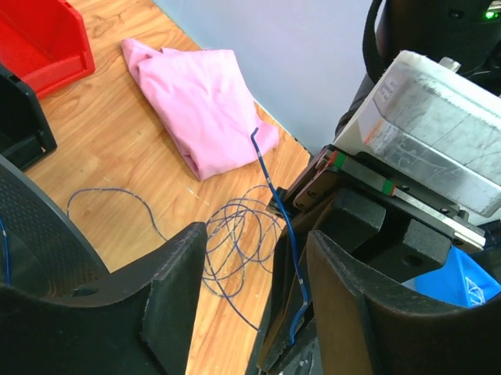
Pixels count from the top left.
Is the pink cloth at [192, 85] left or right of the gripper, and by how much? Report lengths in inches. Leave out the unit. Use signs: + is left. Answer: 4.4
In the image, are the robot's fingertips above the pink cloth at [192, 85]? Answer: no
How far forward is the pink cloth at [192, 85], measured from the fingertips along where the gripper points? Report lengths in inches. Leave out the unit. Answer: 15.4
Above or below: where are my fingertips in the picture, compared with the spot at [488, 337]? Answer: above
